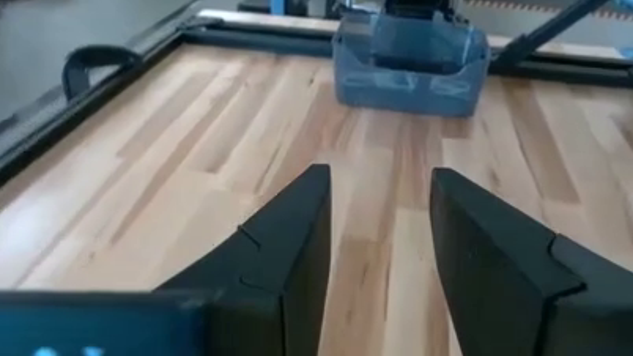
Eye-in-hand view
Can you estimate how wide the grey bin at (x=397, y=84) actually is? 18.7 centimetres.
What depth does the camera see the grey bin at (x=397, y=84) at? 64.1 centimetres.
